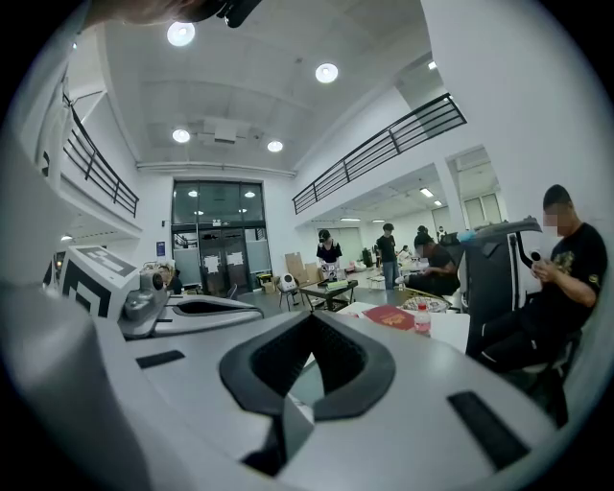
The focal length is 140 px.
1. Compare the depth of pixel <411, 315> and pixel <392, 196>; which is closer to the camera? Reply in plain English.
Going with pixel <411, 315>.
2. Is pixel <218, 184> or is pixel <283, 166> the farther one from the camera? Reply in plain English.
pixel <283, 166>
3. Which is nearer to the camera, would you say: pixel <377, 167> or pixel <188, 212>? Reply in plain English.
That would be pixel <377, 167>.
